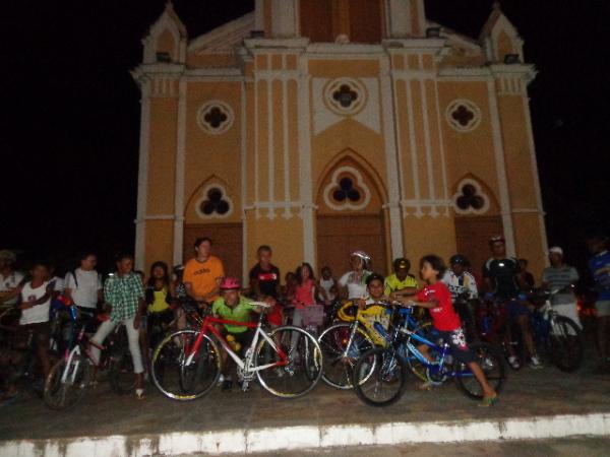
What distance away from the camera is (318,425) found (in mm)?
4184

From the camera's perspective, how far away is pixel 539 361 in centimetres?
670

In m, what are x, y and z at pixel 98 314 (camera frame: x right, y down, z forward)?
(-3.10, 1.29, 6.48)

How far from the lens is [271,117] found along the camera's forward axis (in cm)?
1263

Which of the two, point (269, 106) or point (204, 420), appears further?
point (269, 106)

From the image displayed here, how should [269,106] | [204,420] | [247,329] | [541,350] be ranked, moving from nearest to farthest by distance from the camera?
[204,420]
[247,329]
[541,350]
[269,106]

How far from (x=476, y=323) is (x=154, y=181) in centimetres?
1003

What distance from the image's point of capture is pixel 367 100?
13383mm

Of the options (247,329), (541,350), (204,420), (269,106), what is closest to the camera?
(204,420)

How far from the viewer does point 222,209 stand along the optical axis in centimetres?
1367

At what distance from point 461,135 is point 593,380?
9923 millimetres

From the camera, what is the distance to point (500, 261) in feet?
22.4

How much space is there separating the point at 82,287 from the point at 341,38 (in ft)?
36.5

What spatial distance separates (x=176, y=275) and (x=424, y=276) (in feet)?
20.3

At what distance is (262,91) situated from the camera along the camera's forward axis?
12.7 meters

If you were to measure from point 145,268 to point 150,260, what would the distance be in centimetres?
28

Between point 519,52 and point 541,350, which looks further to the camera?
point 519,52

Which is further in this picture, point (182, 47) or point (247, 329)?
point (182, 47)

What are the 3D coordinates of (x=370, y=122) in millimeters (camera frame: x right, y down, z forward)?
(2015, -3265, 13281)

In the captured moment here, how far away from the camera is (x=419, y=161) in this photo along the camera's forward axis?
1276 centimetres

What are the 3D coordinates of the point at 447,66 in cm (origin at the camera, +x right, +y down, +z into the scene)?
(493, -560, 1493)

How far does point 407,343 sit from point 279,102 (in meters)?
9.33

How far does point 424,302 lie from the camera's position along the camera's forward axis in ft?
16.5
